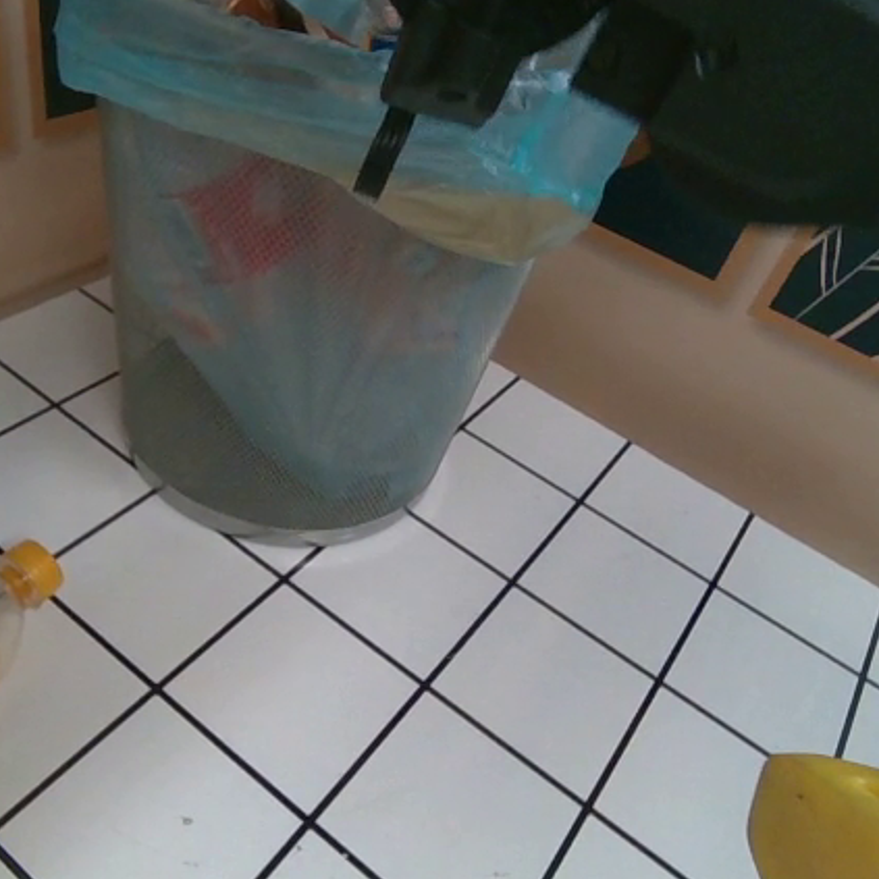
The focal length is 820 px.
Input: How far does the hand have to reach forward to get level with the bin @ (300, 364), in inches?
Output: Estimated 12.0 inches.
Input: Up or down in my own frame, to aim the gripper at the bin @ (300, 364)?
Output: For pointing at the bin @ (300, 364), the required vertical shift in the gripper's own frame is down.
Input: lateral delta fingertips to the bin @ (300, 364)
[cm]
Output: For the bin @ (300, 364): 1.9 centimeters to the left.
